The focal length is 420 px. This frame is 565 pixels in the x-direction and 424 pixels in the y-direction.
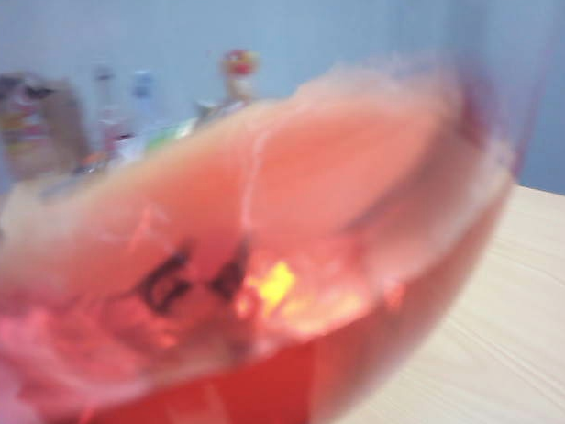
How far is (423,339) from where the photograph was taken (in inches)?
15.63

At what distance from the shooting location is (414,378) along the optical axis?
0.350m

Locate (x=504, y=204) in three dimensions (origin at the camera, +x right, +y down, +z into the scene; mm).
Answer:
(341, -12, 641)

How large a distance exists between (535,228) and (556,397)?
0.303m

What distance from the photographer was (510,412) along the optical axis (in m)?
0.306

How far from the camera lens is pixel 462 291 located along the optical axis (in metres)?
0.453

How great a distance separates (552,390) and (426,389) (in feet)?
0.304

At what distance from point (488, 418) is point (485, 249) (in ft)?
0.868

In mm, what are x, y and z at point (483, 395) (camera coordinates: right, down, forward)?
(156, 142, 325)

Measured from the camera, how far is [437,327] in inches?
15.94

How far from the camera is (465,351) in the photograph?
1.214 feet

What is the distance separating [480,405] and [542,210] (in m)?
0.394

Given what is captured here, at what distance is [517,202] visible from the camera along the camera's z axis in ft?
2.092

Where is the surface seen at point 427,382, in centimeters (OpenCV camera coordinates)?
(12.0, 14.0, 34.4)

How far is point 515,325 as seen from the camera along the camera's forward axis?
0.391 metres

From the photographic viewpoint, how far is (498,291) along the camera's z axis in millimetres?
443

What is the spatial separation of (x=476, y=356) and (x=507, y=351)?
0.027 metres

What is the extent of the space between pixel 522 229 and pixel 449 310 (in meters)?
0.214
